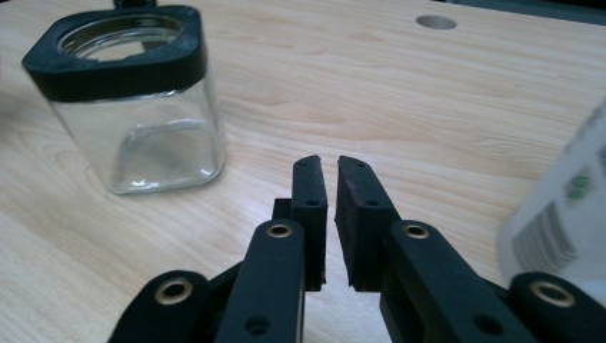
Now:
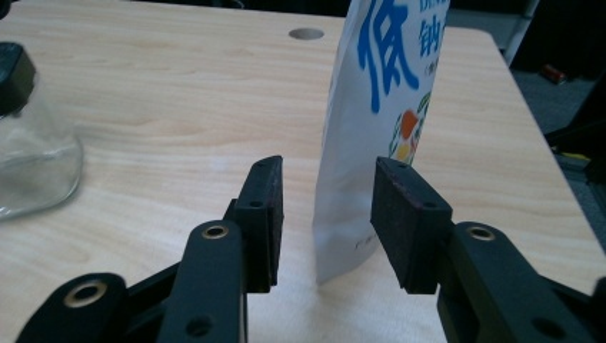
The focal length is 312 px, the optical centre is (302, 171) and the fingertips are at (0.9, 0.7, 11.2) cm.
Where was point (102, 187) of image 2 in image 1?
[245, 171]
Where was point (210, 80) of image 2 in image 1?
[339, 64]
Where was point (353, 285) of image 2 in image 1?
out of view
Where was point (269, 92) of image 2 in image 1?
[406, 85]
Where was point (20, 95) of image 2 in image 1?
[204, 66]
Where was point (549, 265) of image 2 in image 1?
out of view
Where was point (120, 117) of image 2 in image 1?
[252, 95]
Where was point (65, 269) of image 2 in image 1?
[220, 258]
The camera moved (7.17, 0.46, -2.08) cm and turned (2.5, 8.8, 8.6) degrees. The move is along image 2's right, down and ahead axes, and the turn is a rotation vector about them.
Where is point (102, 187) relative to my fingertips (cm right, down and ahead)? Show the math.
Match in image 1: (245, 171)
Lens distortion: small
Corrected for the turn = (245, 171) rotated by (-2.5, -8.8, -8.6) degrees = (195, 197)
Disparity in x = 195 - 102 = 93 px
Pixels from centre = 195 - 302 = -107 px
Depth = (focal length · move right - pixels from centre · move ahead) / disparity = (312 · 7.17 - (-107) · (-2.08)) / 93 = (2237.04 - 222.56) / 93 = 2014.48 / 93 = 21.7 cm
Right of the camera ≈ -14.1 cm
Down from the camera ≈ 1.2 cm
From the fingertips = (right, down, depth) - fingertips = (-14.1, 1.2, 21.7) - (0.9, 0.7, 11.2) = (-15.0, 0.5, 10.5) cm
Between the fingers? no
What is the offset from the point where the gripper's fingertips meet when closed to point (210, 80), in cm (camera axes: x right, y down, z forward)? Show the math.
Match in image 1: (339, 64)
Lens distortion: small
Corrected for the turn = (339, 64) rotated by (-2.5, -8.8, -8.6) degrees = (276, 79)
Disparity in x = 276 - 210 = 66 px
Pixels from centre = 276 - 302 = -26 px
Depth = (focal length · move right - pixels from centre · move ahead) / disparity = (312 · 7.17 - (-26) · (-2.08)) / 66 = (2237.04 - 54.08) / 66 = 2182.96 / 66 = 33.1 cm
Right of the camera = (x - centre x) · depth / focal length = (210 - 302) · 33.1 / 312 = -9.8 cm
Down from the camera = (y - centre y) · depth / focal length = (80 - 171) · 33.1 / 312 = -9.7 cm
From the fingertips = (right, down, depth) - fingertips = (-9.8, -9.7, 33.1) - (0.9, 0.7, 11.2) = (-10.7, -10.4, 21.9) cm
Between the fingers? no
